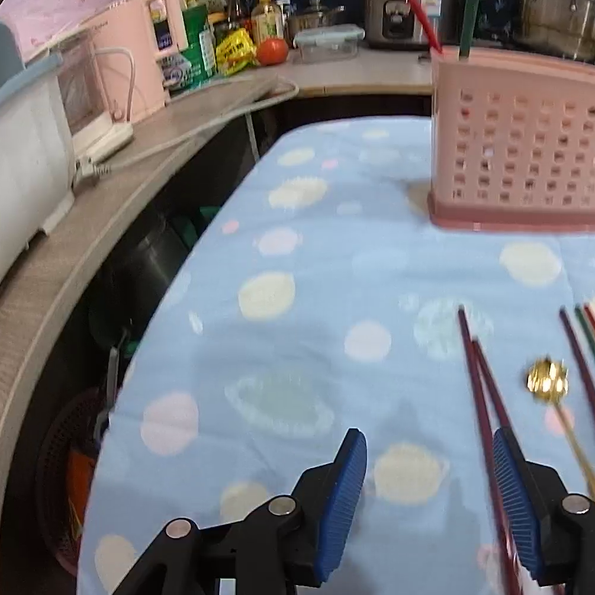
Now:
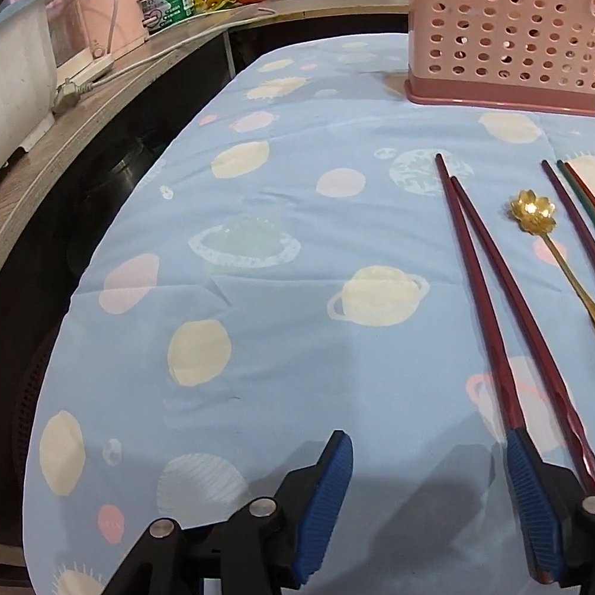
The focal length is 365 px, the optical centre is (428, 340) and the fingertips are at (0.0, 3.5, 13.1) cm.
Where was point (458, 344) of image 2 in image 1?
[472, 517]
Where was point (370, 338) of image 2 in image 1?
[398, 512]
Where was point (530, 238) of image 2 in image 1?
[542, 409]
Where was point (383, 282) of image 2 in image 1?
[410, 461]
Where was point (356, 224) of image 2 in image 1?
[383, 394]
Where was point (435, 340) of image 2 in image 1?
[453, 516]
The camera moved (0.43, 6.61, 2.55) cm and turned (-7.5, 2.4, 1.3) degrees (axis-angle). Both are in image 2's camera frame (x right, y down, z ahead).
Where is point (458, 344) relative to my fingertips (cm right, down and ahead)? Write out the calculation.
Match in image 1: (472, 517)
Lens distortion: too large to triangulate
Depth by eye ≈ 15.4 cm
Right of the camera = (x − centre x) × depth ÷ focal length = (458 − 428) × 15.4 ÷ 365 = 1.3 cm
Down from the camera = (y − centre y) × depth ÷ focal length = (344 − 340) × 15.4 ÷ 365 = 0.2 cm
Offset = (right, down, depth) − fingertips = (1.3, 0.2, 15.4) − (0.0, 3.5, 13.1) = (1.3, -3.3, 2.3) cm
Between the fingers? no
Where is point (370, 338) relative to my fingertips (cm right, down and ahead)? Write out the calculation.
Match in image 1: (398, 512)
Lens distortion: too large to triangulate
Depth by eye ≈ 15.3 cm
Right of the camera = (x − centre x) × depth ÷ focal length = (370 − 428) × 15.3 ÷ 365 = -2.4 cm
Down from the camera = (y − centre y) × depth ÷ focal length = (338 − 340) × 15.3 ÷ 365 = -0.1 cm
Offset = (right, down, depth) − fingertips = (-2.4, -0.1, 15.3) − (0.0, 3.5, 13.1) = (-2.4, -3.6, 2.2) cm
Between the fingers? no
